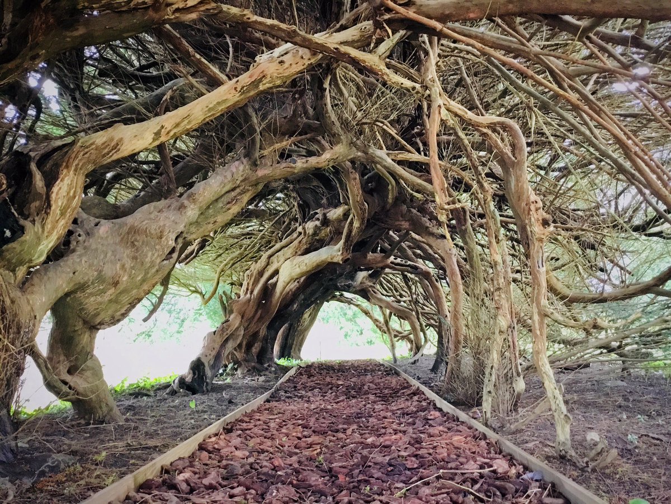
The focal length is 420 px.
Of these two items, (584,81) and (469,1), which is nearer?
(469,1)

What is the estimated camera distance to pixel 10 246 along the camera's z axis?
199 cm

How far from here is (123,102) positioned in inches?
140

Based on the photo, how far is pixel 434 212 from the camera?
5.64 meters

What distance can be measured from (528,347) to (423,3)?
3.48 metres

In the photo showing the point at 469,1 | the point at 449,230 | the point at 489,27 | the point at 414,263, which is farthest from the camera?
the point at 414,263

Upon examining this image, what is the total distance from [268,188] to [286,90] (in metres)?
2.34

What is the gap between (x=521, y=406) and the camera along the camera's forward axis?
362 cm

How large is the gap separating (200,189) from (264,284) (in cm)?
308

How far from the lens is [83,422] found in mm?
2895

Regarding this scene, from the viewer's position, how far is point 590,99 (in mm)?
2037

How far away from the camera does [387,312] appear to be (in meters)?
12.2

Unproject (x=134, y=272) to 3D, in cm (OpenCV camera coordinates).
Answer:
(-140, 14, 292)

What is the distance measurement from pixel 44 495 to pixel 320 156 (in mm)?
3357

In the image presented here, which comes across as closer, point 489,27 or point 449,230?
point 489,27

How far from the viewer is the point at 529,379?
201 inches

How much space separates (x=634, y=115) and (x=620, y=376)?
9.77 feet

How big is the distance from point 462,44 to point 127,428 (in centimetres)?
385

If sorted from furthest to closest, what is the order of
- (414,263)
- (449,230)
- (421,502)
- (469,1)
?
(414,263), (449,230), (469,1), (421,502)

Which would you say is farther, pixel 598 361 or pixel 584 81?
pixel 584 81

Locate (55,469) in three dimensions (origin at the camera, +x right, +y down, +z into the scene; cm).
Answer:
(-132, 102, 198)

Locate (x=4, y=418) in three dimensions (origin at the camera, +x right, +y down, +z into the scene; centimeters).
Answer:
(-165, 83, 209)

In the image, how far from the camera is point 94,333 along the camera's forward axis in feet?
9.46
